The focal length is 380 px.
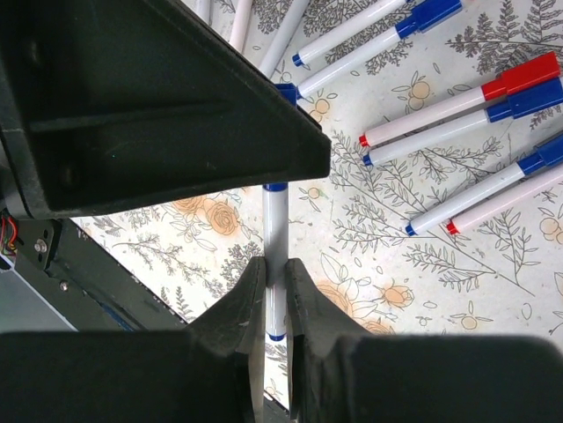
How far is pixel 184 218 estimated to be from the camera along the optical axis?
1.060 ft

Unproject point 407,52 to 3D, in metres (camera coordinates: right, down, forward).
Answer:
(0.073, -0.092, 0.221)

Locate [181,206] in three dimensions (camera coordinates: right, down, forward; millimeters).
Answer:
(-84, -4, 321)

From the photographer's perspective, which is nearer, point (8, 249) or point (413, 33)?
point (413, 33)

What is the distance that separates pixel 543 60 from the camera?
0.186 meters

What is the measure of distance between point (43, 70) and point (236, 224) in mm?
217

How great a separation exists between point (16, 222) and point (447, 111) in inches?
17.44

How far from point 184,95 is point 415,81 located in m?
0.166

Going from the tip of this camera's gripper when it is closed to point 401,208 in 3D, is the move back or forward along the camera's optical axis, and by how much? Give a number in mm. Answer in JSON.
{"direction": "forward", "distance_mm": 96}

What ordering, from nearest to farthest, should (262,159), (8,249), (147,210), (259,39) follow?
(262,159) → (259,39) → (147,210) → (8,249)

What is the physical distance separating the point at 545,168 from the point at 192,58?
0.641 ft

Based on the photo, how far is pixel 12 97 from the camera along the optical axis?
82mm

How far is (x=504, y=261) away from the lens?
8.95 inches

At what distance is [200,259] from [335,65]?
0.625 ft

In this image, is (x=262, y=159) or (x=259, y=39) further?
(x=259, y=39)

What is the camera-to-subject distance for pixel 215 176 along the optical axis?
113 millimetres

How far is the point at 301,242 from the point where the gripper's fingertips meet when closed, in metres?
0.134

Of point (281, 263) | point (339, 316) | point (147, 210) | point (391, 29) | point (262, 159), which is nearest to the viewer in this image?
point (339, 316)

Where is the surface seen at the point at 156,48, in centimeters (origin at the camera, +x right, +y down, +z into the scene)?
(-3.2, -4.1, 9.6)

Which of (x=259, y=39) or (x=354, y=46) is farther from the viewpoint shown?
(x=259, y=39)

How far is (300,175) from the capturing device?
118 millimetres

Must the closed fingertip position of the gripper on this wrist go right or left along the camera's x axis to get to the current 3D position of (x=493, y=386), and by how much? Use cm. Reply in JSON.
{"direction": "right", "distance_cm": 1.9}

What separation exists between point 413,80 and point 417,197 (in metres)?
0.070

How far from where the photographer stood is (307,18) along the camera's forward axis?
0.785 feet

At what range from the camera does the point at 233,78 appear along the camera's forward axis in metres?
0.103

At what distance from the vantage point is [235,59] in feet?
0.330

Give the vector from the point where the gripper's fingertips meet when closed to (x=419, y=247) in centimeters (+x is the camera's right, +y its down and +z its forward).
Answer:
(9.1, 0.3, 9.7)
